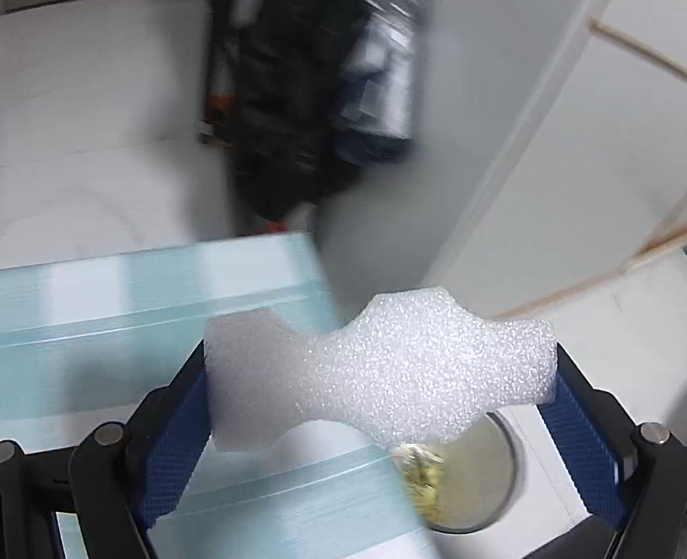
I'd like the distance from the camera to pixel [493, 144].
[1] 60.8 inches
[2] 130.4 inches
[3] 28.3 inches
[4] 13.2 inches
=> [4] 13.2 inches
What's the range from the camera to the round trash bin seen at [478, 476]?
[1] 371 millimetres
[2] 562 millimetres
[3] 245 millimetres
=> [2] 562 millimetres
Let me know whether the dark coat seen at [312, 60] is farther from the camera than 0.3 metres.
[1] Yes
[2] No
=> [1] Yes
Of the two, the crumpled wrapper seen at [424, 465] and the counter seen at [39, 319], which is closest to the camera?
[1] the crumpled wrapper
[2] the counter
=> [2] the counter
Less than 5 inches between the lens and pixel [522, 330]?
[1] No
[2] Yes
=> [2] Yes
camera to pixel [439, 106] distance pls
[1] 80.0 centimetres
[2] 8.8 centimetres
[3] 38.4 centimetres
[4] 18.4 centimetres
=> [3] 38.4 centimetres
